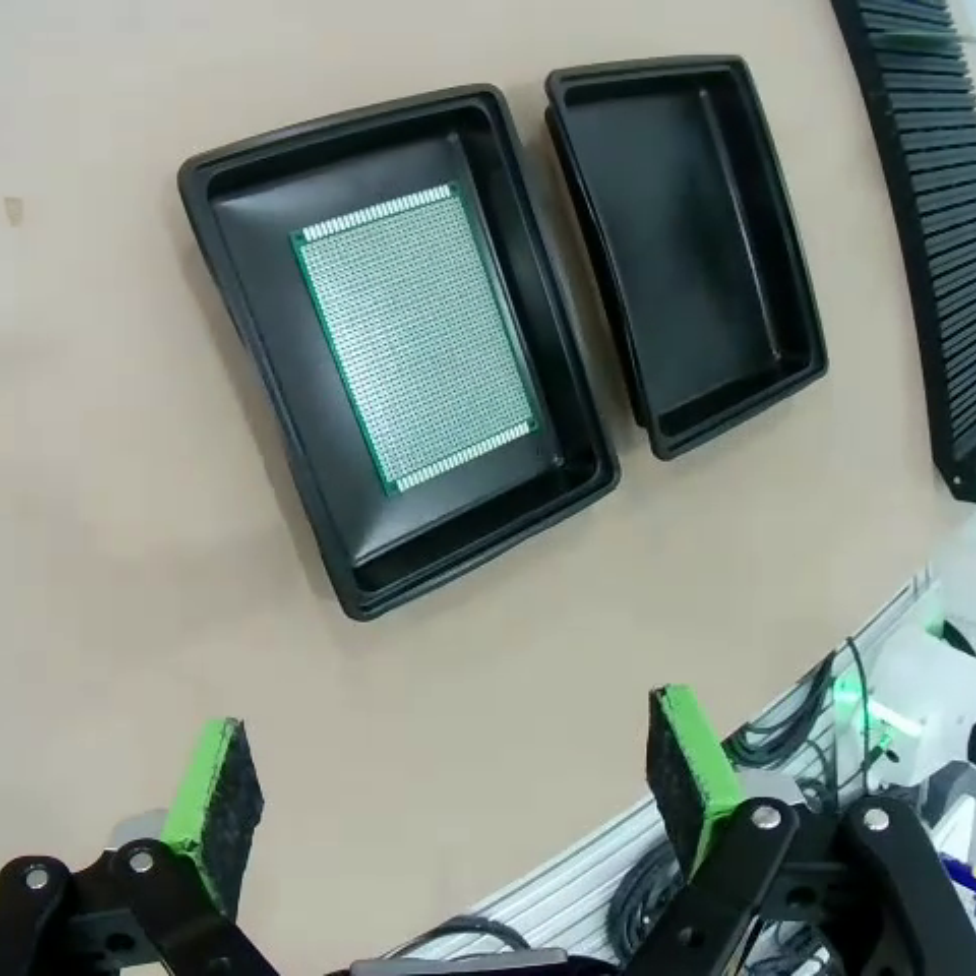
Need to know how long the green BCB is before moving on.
11.8cm.
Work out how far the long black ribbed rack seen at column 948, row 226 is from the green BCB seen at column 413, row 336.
43.9cm.
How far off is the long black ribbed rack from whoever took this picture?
45.1cm.
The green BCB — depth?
30.7cm.
